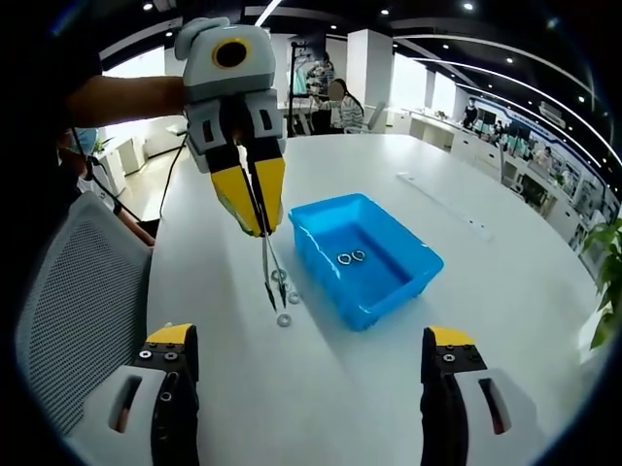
Depth of the spot at pixel <440, 108> from the viewer? Measure in metres. Reply in plain English.
The estimated depth of the spot at pixel <440, 108> from the camera is 3.91 meters.
Please report the distance between the lens and the spot at pixel <433, 82>. Measure in metres. Reply in plain English.
The spot at pixel <433, 82> sits 3.54 meters from the camera.
Depth to the spot at pixel <388, 378>, please. Measure in metres. Reply in plain English.
Judging by eye, the spot at pixel <388, 378> is 0.15 meters from the camera.
